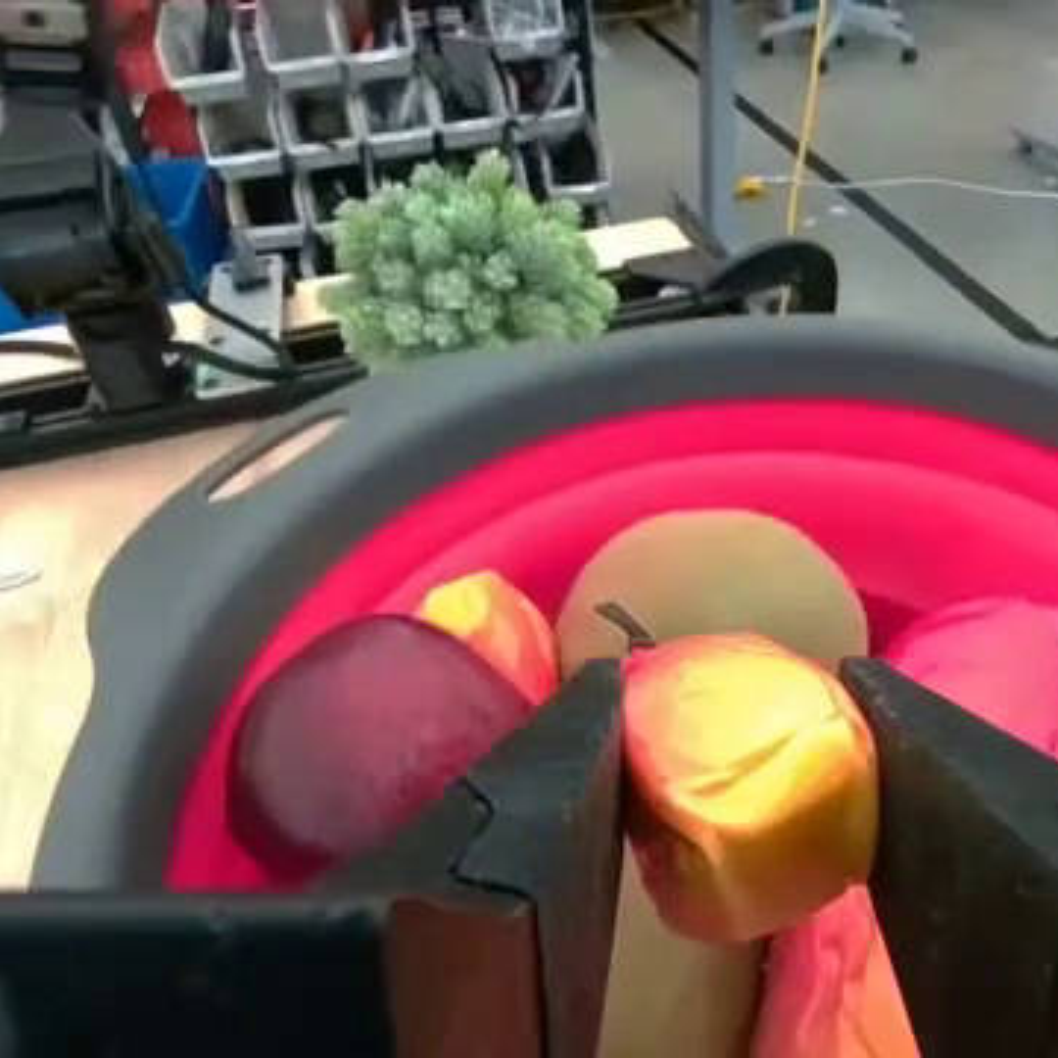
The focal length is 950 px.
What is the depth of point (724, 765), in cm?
8.9
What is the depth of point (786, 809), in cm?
8.6
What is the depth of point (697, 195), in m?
2.805
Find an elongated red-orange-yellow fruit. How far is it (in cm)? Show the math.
Pixel: (753, 765)
Edges: (752, 636), (752, 938)
Apparent span = 938 − 636 = 302 px
Actual span ≈ 3.0 cm
Depth = focal length × actual span / apparent span = 950 × 3.0 / 302 = 9.4 cm
